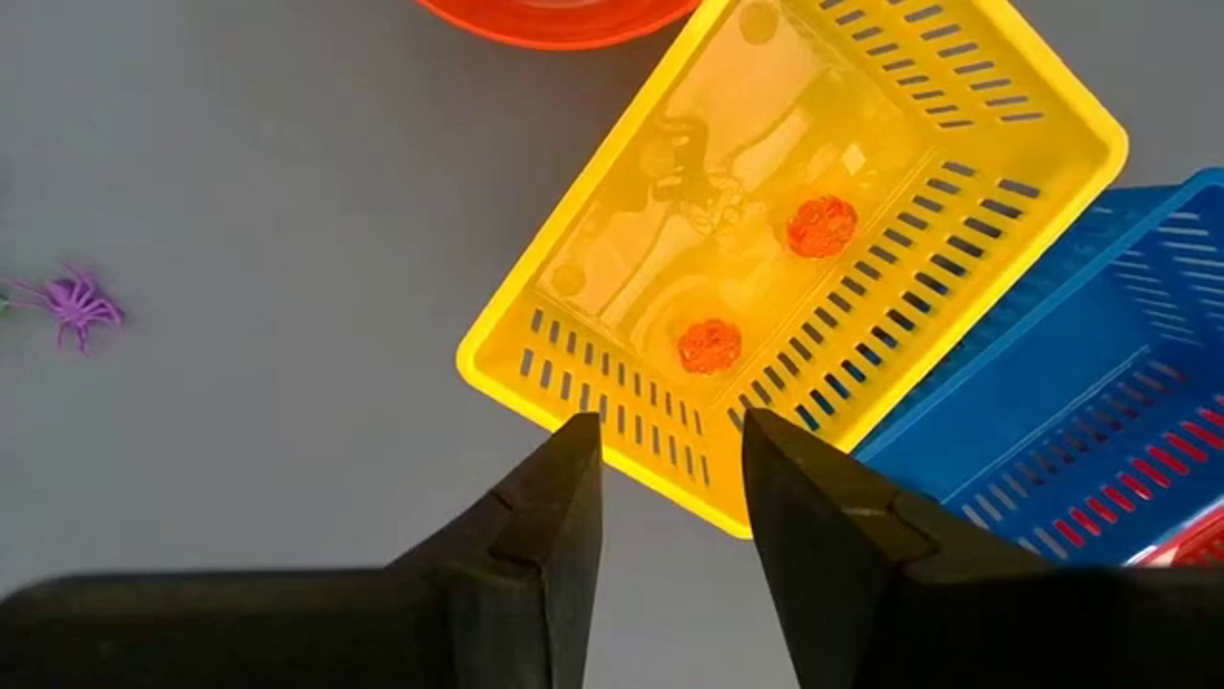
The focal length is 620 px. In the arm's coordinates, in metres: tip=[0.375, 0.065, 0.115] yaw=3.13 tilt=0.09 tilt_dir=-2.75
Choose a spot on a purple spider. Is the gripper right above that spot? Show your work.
Purple spider: at (73, 299)
Spot straight below the gripper: (612, 293)
Error right in the image ~ -0.179 m
Error up in the image ~ 0.001 m
Image right, in the arm's axes = (cos(yaw), sin(yaw)) = (cos(3.13), sin(3.13)) = (-1.000, 0.012)
Image up, in the arm's axes = (-sin(yaw), cos(yaw)) = (-0.012, -1.000)
Move = error right * image right + error up * image up = -0.179 * (-1.000, 0.012) + 0.001 * (-0.012, -1.000) = (0.179, -0.003) m
Target = tip + move = (0.375, 0.065) + (0.179, -0.003) = (0.554, 0.062) m
Length of the move = sqrt(0.179**2 + (-0.003)**2) = 0.179 m
Lined up (within 0.02 m)? 0.179 >= 0.02, so no
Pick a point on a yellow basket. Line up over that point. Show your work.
Yellow basket: at (903, 106)
Spot straight below the gripper: (612, 293)
Error right in the image ~ 0.093 m
Error up in the image ~ 0.063 m
Image right, in the arm's axes = (cos(yaw), sin(yaw)) = (cos(3.13), sin(3.13)) = (-1.000, 0.012)
Image up, in the arm's axes = (-sin(yaw), cos(yaw)) = (-0.012, -1.000)
Move = error right * image right + error up * image up = 0.093 * (-1.000, 0.012) + 0.063 * (-0.012, -1.000) = (-0.094, -0.062) m
Target = tip + move = (0.375, 0.065) + (-0.094, -0.062) = (0.281, 0.003) m
Length of the move = sqrt((-0.094)**2 + (-0.062)**2) = 0.113 m
Lined up to begin with (within 0.02 m)? 0.113 >= 0.02, so no
